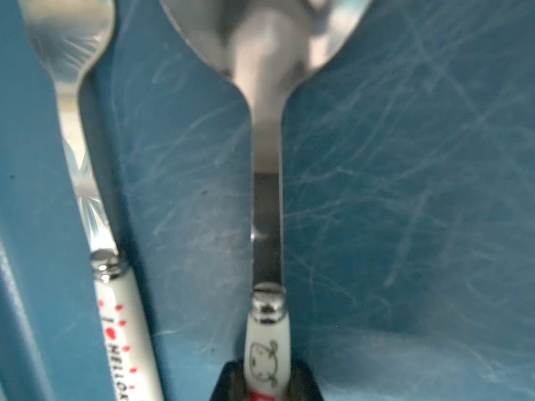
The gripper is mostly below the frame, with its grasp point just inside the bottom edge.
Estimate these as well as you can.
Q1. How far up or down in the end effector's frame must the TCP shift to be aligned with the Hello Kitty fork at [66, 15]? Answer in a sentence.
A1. The gripper should go 90mm up.

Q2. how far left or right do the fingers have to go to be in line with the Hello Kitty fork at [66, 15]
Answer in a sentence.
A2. That's 42mm left.

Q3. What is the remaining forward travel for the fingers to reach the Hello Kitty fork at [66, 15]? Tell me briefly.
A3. 11mm from the fingertips.

